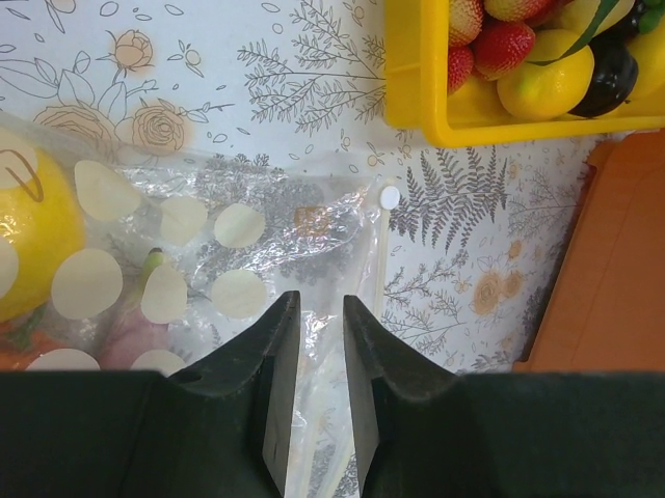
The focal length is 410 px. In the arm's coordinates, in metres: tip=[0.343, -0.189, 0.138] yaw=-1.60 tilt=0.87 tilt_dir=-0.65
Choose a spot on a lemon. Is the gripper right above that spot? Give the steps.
Lemon: at (43, 227)
Going straight down, the gripper lands at: (211, 248)
Gap right in the image ~ -0.082 m
Gap up in the image ~ 0.027 m
Image right, in the arm's axes = (cos(yaw), sin(yaw)) = (cos(-1.60), sin(-1.60)) = (-0.029, -1.000)
Image up, in the arm's axes = (-sin(yaw), cos(yaw)) = (1.000, -0.029)
Move = gap right * image right + gap up * image up = -0.082 * (-0.029, -1.000) + 0.027 * (1.000, -0.029) = (0.029, 0.081) m
New position = tip + move = (0.343, -0.189) + (0.029, 0.081) = (0.372, -0.108) m
Length of the move = sqrt(0.029**2 + 0.081**2) = 0.086 m
Lined up (within 0.02 m)? 0.086 >= 0.02, so no
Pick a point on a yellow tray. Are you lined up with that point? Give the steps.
Yellow tray: at (472, 118)
Going straight down, the gripper lands at: (211, 248)
Gap right in the image ~ 0.217 m
Gap up in the image ~ 0.088 m
Image right, in the arm's axes = (cos(yaw), sin(yaw)) = (cos(-1.60), sin(-1.60)) = (-0.029, -1.000)
Image up, in the arm's axes = (-sin(yaw), cos(yaw)) = (1.000, -0.029)
Move = gap right * image right + gap up * image up = 0.217 * (-0.029, -1.000) + 0.088 * (1.000, -0.029) = (0.082, -0.220) m
New position = tip + move = (0.343, -0.189) + (0.082, -0.220) = (0.425, -0.409) m
Length of the move = sqrt(0.082**2 + (-0.220)**2) = 0.235 m
Lined up (within 0.02 m)? 0.235 >= 0.02, so no
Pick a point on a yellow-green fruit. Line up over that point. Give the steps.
Yellow-green fruit: at (647, 47)
Going straight down, the gripper lands at: (211, 248)
Gap right in the image ~ 0.400 m
Gap up in the image ~ 0.160 m
Image right, in the arm's axes = (cos(yaw), sin(yaw)) = (cos(-1.60), sin(-1.60)) = (-0.029, -1.000)
Image up, in the arm's axes = (-sin(yaw), cos(yaw)) = (1.000, -0.029)
Move = gap right * image right + gap up * image up = 0.400 * (-0.029, -1.000) + 0.160 * (1.000, -0.029) = (0.148, -0.405) m
New position = tip + move = (0.343, -0.189) + (0.148, -0.405) = (0.491, -0.594) m
Length of the move = sqrt(0.148**2 + (-0.405)**2) = 0.431 m
Lined up before moving (within 0.02 m)? 0.431 >= 0.02, so no
